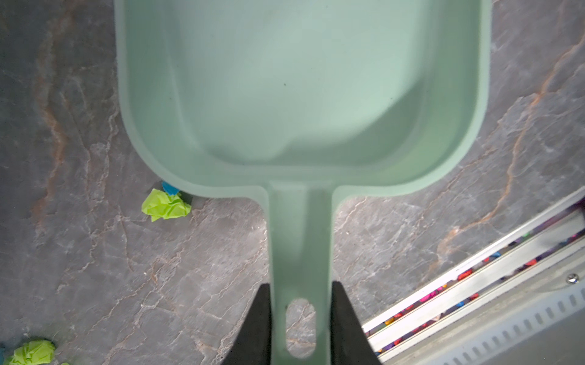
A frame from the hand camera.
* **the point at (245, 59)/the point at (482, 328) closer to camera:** point at (245, 59)
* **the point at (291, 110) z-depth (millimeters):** 106
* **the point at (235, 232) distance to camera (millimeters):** 157
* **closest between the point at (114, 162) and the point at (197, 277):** point at (114, 162)
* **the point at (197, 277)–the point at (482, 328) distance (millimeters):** 277
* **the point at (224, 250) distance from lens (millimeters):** 162
